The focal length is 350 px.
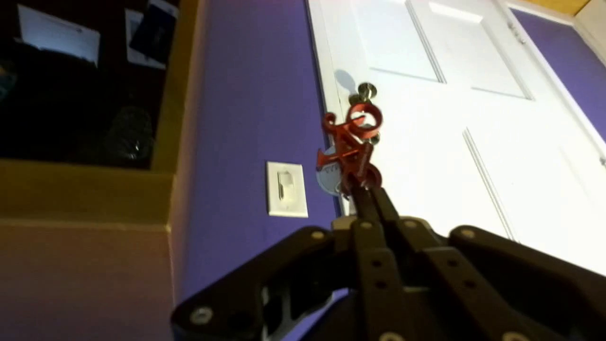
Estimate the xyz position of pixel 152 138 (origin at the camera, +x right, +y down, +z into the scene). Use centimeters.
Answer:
(-26.4, -5.8, 60.3)

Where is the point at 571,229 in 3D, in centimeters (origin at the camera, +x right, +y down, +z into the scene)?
(68.4, 14.9, 89.3)

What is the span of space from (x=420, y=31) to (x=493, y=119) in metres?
0.418

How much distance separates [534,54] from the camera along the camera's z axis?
1377 millimetres

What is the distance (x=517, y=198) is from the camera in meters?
0.902

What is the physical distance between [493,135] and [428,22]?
0.540 m

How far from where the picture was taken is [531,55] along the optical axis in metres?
1.375

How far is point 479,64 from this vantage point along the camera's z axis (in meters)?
1.239

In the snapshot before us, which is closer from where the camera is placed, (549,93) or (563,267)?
(563,267)

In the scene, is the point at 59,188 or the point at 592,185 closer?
the point at 59,188

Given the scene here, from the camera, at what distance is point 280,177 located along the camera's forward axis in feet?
2.342

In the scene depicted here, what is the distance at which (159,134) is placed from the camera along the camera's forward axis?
21.2cm

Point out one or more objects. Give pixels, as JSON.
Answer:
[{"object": "keys", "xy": [350, 151]}]

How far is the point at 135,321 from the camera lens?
30.6 cm

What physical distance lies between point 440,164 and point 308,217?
0.415 meters

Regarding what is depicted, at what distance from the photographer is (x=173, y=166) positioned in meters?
0.199

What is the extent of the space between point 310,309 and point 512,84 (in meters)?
1.370

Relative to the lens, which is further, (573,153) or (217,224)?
(573,153)
